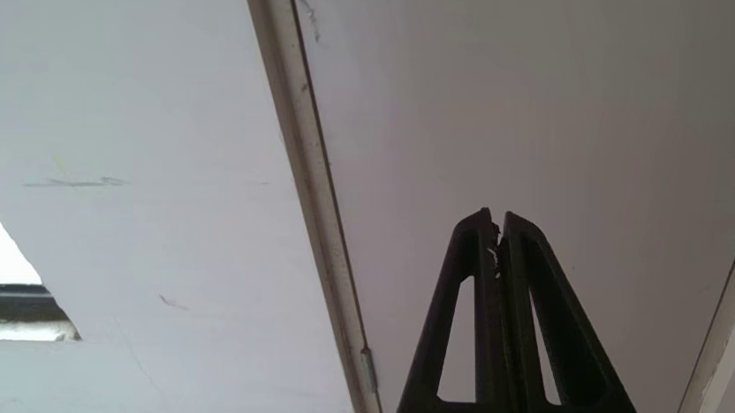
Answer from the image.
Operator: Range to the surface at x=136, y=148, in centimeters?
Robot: 69.1 cm
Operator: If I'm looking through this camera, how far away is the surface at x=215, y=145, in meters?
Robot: 0.667 m
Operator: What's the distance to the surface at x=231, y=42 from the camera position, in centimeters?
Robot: 59.3 cm
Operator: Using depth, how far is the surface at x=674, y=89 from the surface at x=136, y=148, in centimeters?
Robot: 58.5 cm
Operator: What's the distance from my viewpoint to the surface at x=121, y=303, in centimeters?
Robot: 86.1 cm
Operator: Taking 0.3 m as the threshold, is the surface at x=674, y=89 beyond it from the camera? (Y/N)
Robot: Y
